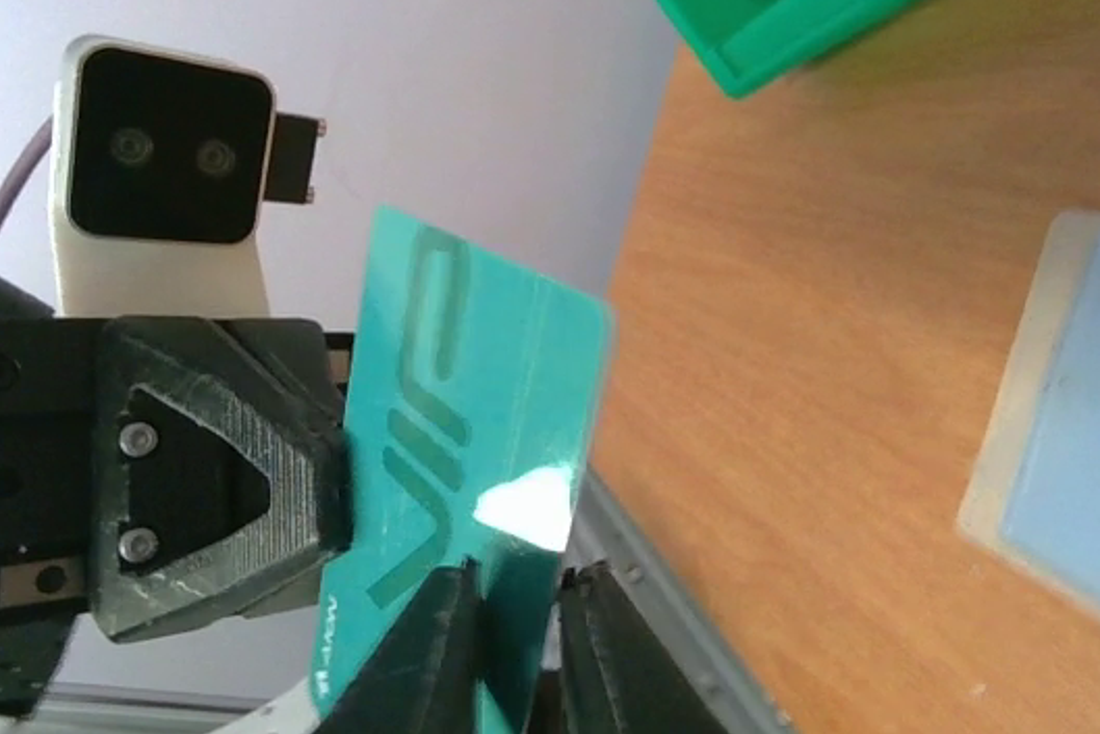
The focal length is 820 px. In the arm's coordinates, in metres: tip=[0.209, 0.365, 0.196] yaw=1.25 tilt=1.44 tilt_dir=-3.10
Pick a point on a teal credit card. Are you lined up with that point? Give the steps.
Teal credit card: pixel (481, 356)
Spot straight below the gripper: (519, 610)
Offset right in the picture ≈ 0.015 m (measured parallel to the ground, though from here the point appears left of the landing spot)
Offset up in the picture ≈ 0.024 m
Picture right, in the arm's axes = (cos(yaw), sin(yaw)) = (cos(1.25), sin(1.25)) = (0.315, 0.949)
Picture up, in the arm's axes = (-sin(yaw), cos(yaw)) = (-0.949, 0.315)
Move = offset right × picture right + offset up × picture up = 0.015 × (0.315, 0.949) + 0.024 × (-0.949, 0.315) = (-0.018, 0.022) m
New position = tip + move = (0.209, 0.365) + (-0.018, 0.022) = (0.191, 0.387) m
Length of the move = √((-0.018)² + 0.022²) = 0.028 m
Lined up (within 0.02 m)? 0.028 ≥ 0.02, so no
